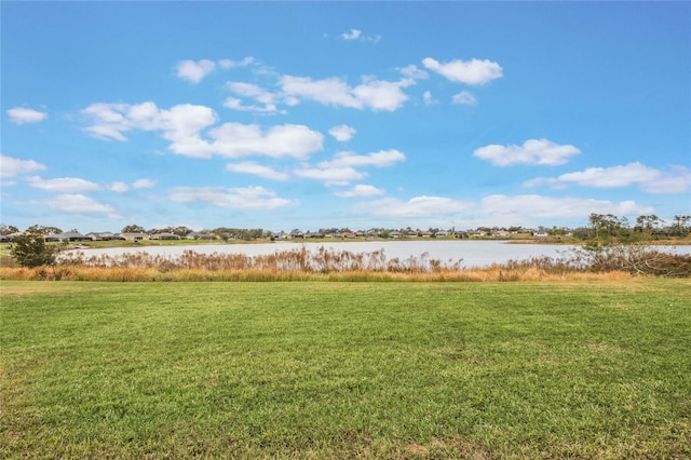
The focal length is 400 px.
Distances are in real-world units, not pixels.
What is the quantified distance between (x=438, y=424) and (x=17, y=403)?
3.39 m

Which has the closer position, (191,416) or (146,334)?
(191,416)

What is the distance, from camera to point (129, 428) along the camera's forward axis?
9.61 ft

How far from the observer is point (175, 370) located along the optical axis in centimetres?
402

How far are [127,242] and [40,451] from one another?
2656 inches

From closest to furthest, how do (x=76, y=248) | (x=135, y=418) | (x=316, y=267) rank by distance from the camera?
(x=135, y=418), (x=316, y=267), (x=76, y=248)

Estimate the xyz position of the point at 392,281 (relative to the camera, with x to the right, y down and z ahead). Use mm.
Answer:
(1512, 1651, 12953)

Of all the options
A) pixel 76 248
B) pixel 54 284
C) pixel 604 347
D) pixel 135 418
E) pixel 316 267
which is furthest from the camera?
pixel 76 248

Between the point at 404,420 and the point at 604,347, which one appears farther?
the point at 604,347

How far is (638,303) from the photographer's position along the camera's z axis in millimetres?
7551

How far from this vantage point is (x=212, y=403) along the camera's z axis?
130 inches

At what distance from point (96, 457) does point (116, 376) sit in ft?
4.64

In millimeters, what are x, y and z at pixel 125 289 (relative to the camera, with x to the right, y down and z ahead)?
(-5216, 1423, 9555)

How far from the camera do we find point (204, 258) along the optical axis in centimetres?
1691

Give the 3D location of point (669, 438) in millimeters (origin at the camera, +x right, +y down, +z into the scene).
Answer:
(2266, 1459, 2811)

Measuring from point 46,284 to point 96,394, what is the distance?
9261 millimetres

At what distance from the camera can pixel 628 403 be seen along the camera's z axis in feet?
10.9

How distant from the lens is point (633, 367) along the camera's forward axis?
4133 mm

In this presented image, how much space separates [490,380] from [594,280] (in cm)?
1123

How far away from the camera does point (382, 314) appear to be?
6.65 meters

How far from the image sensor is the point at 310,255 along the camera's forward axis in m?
16.7

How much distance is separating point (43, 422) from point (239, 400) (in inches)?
55.5

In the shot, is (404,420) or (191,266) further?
(191,266)
